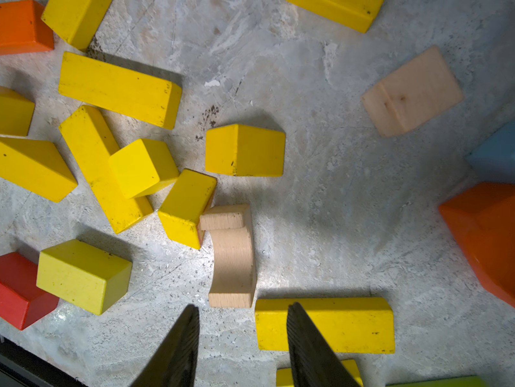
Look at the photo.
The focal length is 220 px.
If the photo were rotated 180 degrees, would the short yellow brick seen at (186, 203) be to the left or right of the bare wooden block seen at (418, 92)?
right
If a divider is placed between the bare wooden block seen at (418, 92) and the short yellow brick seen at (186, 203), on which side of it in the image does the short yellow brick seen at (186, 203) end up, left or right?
left
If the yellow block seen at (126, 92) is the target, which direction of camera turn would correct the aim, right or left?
left
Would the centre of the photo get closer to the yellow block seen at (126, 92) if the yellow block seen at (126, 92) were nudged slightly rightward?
yes
